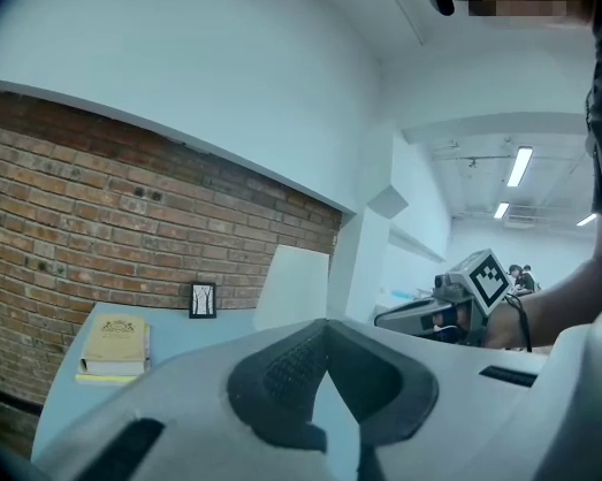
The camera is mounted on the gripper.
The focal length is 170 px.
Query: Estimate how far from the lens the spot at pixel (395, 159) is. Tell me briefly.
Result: The camera is 101.6 cm from the spot at pixel (395, 159).
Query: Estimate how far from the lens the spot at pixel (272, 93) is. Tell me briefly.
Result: The camera is 67.0 cm from the spot at pixel (272, 93).
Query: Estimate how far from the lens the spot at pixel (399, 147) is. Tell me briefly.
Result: The camera is 106.0 cm from the spot at pixel (399, 147).
